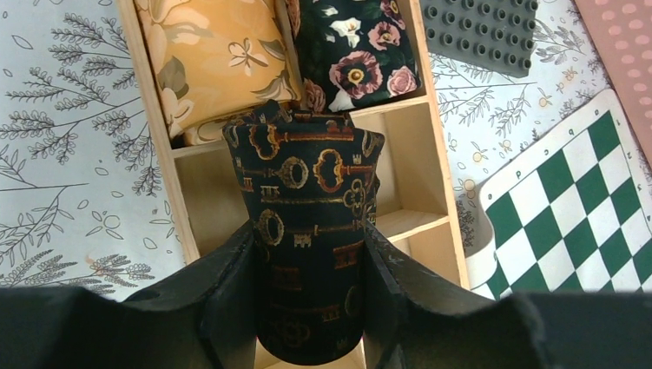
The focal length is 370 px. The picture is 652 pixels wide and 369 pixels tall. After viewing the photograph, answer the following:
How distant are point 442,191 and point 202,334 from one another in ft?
0.634

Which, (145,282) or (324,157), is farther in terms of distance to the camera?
(145,282)

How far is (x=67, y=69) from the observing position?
197 millimetres

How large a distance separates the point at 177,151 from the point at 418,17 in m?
0.155

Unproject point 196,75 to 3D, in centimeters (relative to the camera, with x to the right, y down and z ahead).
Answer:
(-5.5, -4.6, 15.5)

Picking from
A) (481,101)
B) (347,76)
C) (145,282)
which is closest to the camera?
(347,76)

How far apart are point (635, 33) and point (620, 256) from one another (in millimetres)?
213

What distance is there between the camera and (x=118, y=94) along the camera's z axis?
0.207 meters

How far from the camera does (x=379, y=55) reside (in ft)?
0.567

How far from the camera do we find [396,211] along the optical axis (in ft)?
0.880

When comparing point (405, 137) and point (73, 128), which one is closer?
point (73, 128)

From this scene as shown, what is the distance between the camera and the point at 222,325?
72 millimetres

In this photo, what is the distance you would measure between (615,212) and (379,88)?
13.33 inches

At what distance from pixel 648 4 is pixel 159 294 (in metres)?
0.396

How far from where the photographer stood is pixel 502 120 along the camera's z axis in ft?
1.033

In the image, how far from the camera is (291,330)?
0.112m

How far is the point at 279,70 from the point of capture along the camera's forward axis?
173mm

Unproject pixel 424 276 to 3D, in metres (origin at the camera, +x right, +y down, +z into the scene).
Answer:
(0.023, 0.021, 0.087)

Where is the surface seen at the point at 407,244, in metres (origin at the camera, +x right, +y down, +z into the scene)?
(0.059, 0.044, 0.275)

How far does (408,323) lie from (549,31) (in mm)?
363

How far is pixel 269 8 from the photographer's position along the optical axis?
7.26 inches

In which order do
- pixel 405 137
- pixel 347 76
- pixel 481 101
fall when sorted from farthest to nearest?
1. pixel 481 101
2. pixel 405 137
3. pixel 347 76

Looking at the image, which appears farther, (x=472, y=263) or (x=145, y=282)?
(x=472, y=263)
